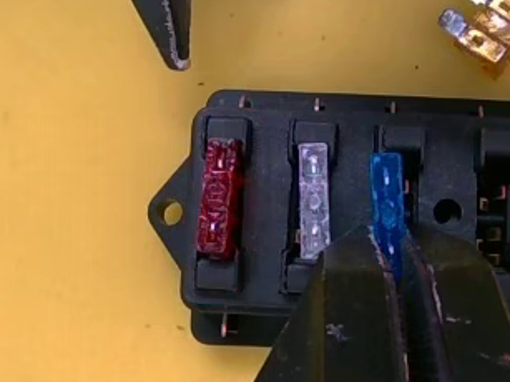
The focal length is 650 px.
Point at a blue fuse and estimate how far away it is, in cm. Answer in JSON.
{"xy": [387, 166], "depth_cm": 10.5}
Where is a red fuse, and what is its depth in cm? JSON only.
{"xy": [221, 181], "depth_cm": 10.7}
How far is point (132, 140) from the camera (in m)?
0.135
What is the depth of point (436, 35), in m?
0.142
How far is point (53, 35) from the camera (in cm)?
13.8
